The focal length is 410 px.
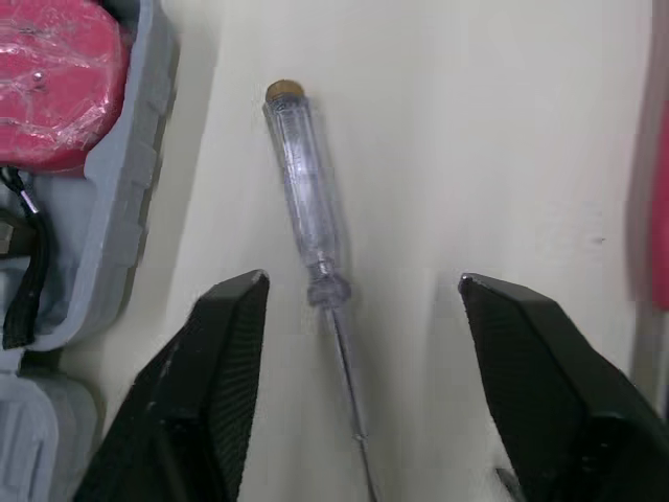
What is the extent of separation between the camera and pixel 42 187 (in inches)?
5.38

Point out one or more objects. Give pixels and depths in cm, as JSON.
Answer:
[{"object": "bench", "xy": [438, 127], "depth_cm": 12.8}, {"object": "screwdriver", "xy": [302, 199], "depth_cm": 12.9}]

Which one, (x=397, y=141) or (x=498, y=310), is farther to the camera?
(x=397, y=141)

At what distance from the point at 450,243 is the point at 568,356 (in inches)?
2.44

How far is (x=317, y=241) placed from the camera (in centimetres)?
12.7

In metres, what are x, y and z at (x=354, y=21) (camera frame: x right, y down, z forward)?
(0.006, -0.078, 0.136)

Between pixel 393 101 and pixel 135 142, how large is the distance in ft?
0.269

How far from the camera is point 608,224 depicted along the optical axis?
11.7 cm

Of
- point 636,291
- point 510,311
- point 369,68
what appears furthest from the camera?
point 369,68

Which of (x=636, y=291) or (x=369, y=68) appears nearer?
(x=636, y=291)

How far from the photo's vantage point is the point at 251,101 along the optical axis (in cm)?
13.7

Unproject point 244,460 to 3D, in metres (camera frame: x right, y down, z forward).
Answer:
(-0.017, 0.039, 0.076)

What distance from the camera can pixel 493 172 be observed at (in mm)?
124

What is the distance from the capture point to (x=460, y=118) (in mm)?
128

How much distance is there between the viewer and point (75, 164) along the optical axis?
12.5 cm

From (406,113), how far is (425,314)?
0.063m

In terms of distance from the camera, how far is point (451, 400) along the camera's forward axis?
11.6cm

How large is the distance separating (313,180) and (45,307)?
0.095m
